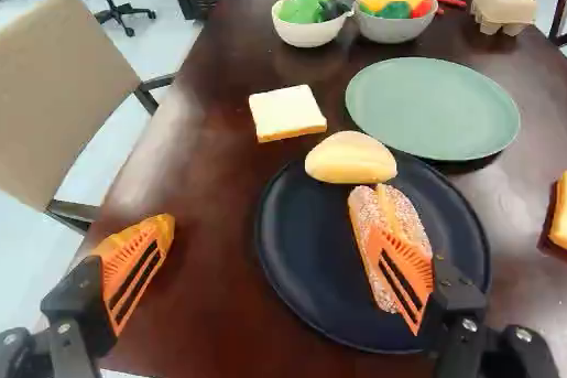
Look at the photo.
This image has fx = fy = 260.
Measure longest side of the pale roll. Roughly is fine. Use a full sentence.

The longest side of the pale roll is approximately 107 mm.

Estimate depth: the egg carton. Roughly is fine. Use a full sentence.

Seen from the camera, the egg carton lies at a depth of 516 mm.

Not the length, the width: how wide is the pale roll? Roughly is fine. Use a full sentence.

The estimated width of the pale roll is 67 mm.

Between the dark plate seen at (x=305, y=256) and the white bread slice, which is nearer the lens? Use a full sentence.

Between the white bread slice and the dark plate seen at (x=305, y=256), the one closer to the camera is the dark plate.

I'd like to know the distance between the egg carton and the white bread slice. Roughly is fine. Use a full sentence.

The egg carton and the white bread slice sit about 514 mm from each other.

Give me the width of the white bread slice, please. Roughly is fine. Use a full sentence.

The estimated width of the white bread slice is 110 mm.

